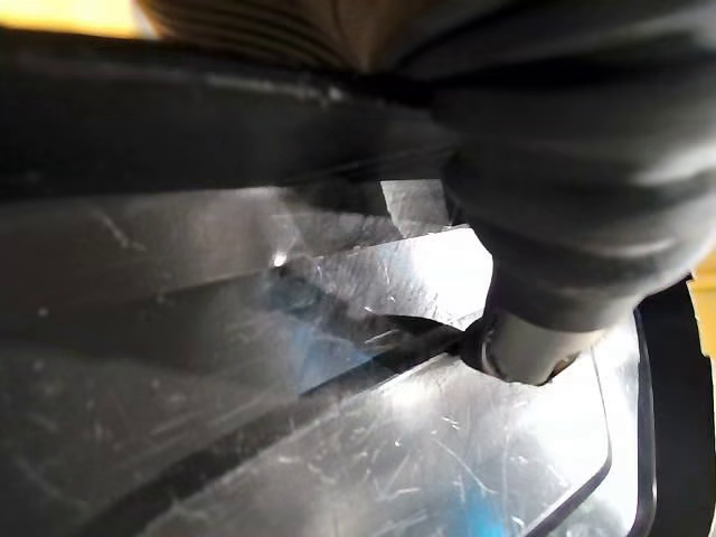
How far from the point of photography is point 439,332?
10.4cm

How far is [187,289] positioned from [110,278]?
0.043 ft

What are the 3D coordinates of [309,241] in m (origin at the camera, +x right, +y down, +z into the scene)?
(-0.014, -0.010, 0.085)

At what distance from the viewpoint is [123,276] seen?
0.212ft

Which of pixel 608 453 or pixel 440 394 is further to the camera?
pixel 608 453

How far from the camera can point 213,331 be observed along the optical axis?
0.073 metres

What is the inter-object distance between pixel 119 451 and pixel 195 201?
5.0 cm

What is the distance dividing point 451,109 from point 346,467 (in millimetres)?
83

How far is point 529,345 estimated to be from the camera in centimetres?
7.1

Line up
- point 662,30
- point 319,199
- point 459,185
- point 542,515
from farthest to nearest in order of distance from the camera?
point 542,515
point 319,199
point 459,185
point 662,30

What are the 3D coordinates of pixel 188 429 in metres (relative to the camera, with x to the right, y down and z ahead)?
(-0.036, 0.030, 0.069)

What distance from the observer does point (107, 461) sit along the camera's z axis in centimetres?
6.2

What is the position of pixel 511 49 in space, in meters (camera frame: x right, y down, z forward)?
(0.016, -0.025, 0.037)

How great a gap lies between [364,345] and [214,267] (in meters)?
0.042

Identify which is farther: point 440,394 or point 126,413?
point 440,394

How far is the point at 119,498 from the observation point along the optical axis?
0.204 ft

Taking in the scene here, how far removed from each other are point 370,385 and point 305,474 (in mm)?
26

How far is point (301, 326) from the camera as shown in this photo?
0.083m

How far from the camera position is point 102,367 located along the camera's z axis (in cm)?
6.3

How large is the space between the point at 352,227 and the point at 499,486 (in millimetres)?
95

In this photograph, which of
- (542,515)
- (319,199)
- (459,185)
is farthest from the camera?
(542,515)

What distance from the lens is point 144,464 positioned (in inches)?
2.56

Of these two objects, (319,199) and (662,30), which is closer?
(662,30)
